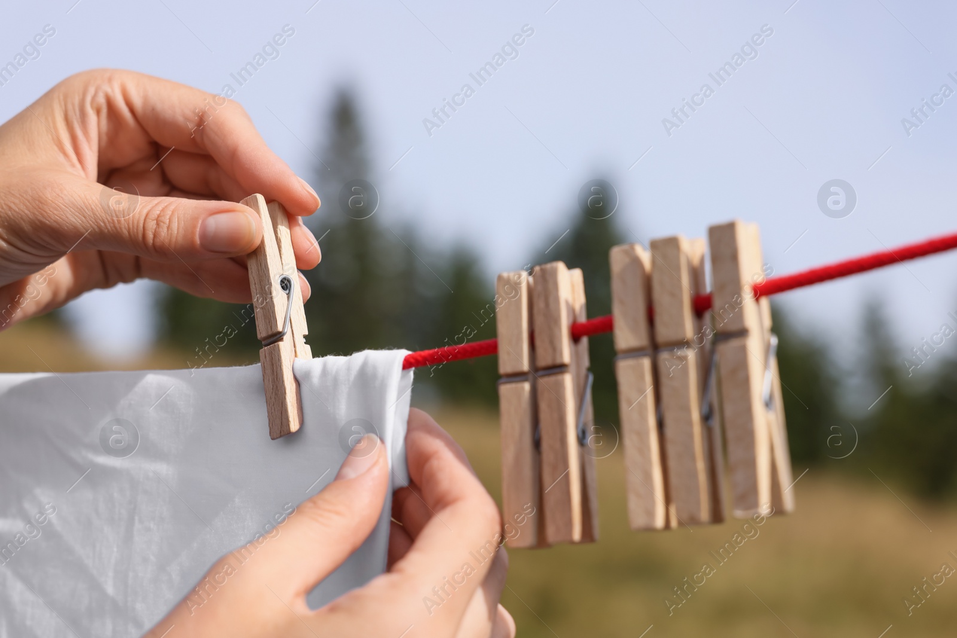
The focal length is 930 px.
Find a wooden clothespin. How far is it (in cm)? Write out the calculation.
Location: (746, 372)
Endpoints: (728, 223), (763, 513)
Apparent span = √((763 - 728)² + (513 - 223)²) = 292 px
Actual span ≈ 7.1 cm
Distance = focal length × actual span / apparent span = 930 × 7.1 / 292 = 22.6 cm
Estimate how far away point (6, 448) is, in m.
0.33
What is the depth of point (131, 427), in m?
0.31
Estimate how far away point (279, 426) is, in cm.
28.0
